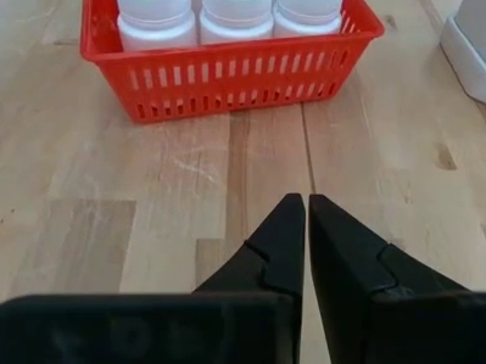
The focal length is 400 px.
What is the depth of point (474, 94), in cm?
27.1
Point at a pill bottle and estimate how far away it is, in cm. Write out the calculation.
Position in the image: (155, 21)
Edge pixels: (119, 8), (190, 2)
Size in the image = √((190 - 119)² + (8 - 2)²) = 71 px
Actual size ≈ 3.4 cm
Depth = focal length · actual size / size in the image = 400 · 3.4 / 71 = 19.2 cm
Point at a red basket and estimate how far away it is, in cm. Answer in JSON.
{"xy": [174, 83], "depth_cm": 20.6}
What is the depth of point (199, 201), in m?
0.200
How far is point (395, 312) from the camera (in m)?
0.053
